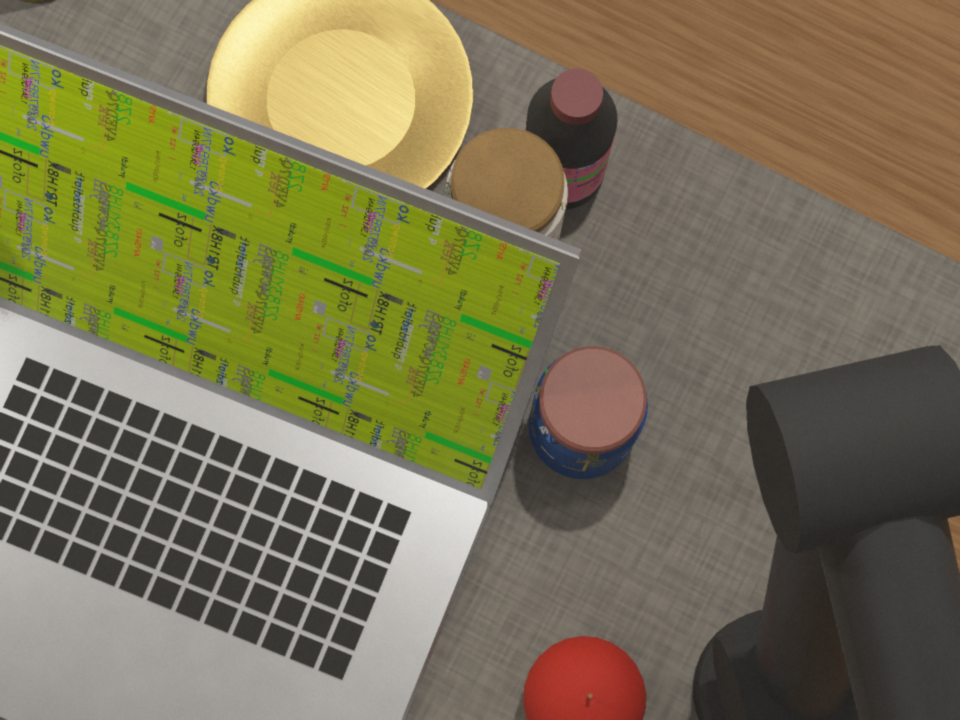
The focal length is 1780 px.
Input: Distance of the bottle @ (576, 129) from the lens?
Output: 105.3 cm
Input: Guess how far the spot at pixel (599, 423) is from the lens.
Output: 103.8 cm
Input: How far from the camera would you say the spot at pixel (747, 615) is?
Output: 107.9 cm
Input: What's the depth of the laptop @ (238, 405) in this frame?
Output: 112.3 cm
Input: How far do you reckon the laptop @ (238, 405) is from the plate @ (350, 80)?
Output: 23.1 cm
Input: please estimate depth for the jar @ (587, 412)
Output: 103.9 cm
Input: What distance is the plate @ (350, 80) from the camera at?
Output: 118.0 cm
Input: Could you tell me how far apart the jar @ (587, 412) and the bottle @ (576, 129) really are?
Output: 16.7 cm
